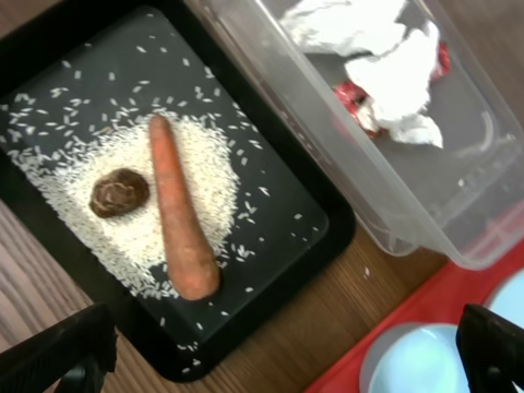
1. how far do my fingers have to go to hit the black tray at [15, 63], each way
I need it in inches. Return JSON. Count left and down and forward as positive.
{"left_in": 7.8, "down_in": -1.9, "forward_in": 7.9}
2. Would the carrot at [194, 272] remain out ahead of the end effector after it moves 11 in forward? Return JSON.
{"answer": false}
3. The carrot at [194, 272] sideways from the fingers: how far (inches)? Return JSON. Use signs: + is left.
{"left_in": 2.6}
